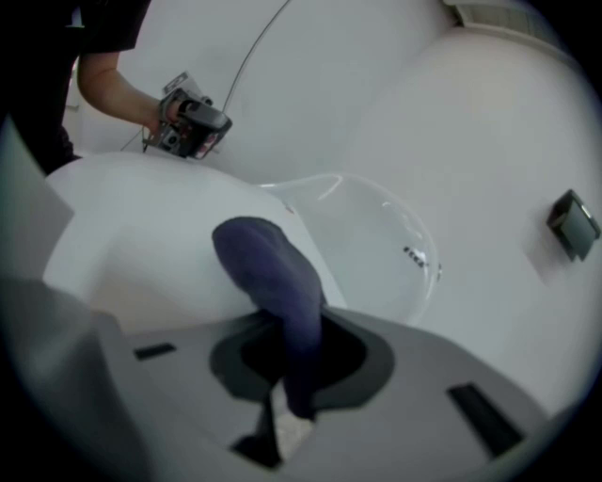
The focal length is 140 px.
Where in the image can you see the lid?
[142,227]

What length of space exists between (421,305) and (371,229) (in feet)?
0.555

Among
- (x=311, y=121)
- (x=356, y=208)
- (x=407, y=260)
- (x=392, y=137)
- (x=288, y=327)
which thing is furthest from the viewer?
(x=311, y=121)

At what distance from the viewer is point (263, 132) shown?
2.040 ft

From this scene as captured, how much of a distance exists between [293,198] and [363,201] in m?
0.171

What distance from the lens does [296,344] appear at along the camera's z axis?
0.265 feet

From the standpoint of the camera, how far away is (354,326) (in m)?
0.072

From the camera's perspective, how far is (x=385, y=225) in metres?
0.265

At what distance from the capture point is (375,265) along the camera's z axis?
0.789 ft

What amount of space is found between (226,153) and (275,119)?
0.309 metres

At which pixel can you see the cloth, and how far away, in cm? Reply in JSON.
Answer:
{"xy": [274, 283], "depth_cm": 9.2}

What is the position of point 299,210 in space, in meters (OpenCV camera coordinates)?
(-0.008, -0.068, 0.341)

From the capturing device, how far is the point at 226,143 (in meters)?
0.587

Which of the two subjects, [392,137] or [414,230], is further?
[392,137]

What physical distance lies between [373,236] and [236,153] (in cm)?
75.4

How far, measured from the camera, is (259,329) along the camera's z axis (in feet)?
0.227

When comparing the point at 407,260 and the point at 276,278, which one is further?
the point at 407,260

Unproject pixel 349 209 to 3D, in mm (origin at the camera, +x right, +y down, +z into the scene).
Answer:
(107, -67, 315)

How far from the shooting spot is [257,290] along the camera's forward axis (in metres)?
0.093
